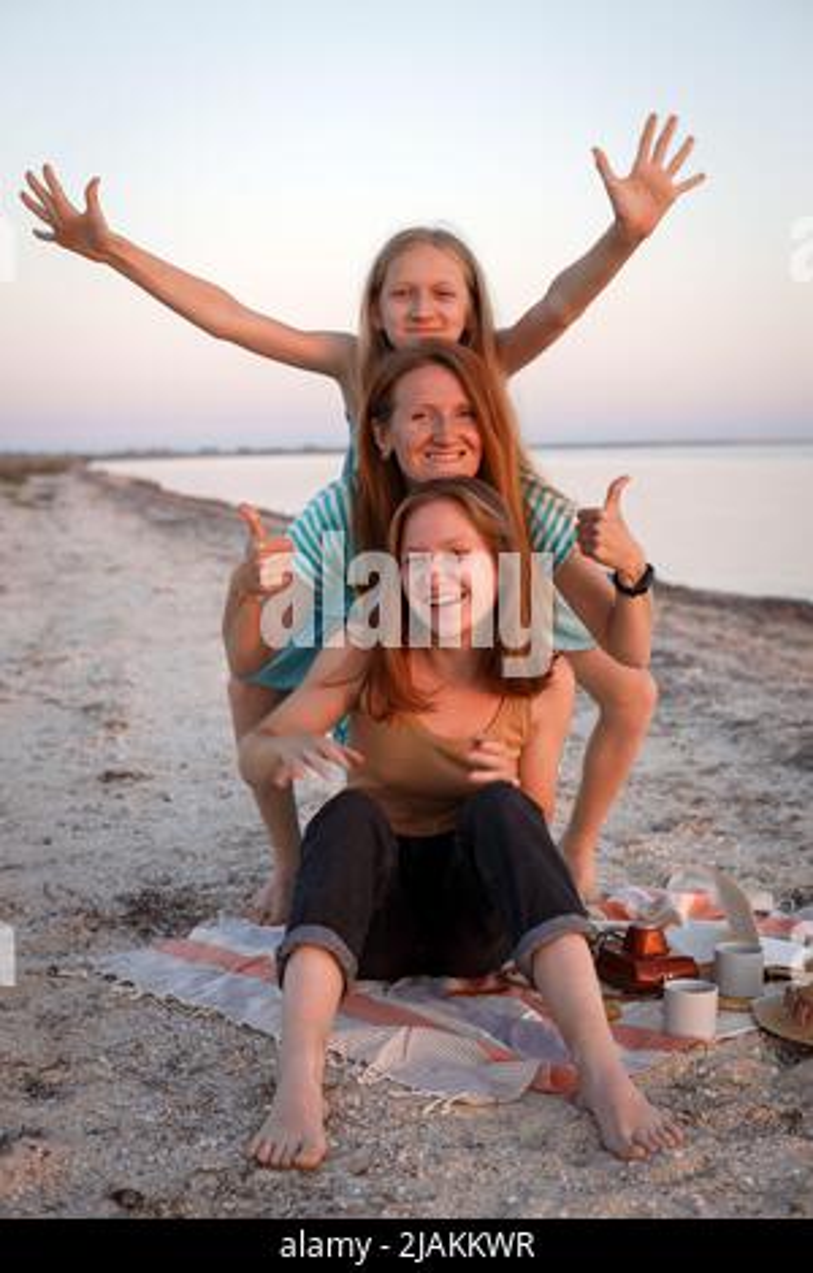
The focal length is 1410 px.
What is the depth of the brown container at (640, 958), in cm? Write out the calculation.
Opposite edges: (596, 963), (697, 963)
Actual size ≈ 22.3 cm
Apparent size = 697 - 596 = 101 px
Distance from the camera = focal length · actual size / apparent size = 1410 · 22.3 / 101 = 311.3 cm
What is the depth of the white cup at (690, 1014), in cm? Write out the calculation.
Opposite edges: (691, 979), (691, 1041)
Actual size ≈ 12.5 cm
Apparent size = 1041 - 979 = 62 px
Distance from the camera = focal length · actual size / apparent size = 1410 · 12.5 / 62 = 284.3 cm
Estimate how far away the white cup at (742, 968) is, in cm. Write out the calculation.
Opposite edges: (739, 942), (739, 1000)
Actual size ≈ 12.7 cm
Apparent size = 1000 - 942 = 58 px
Distance from the camera = focal length · actual size / apparent size = 1410 · 12.7 / 58 = 308.7 cm
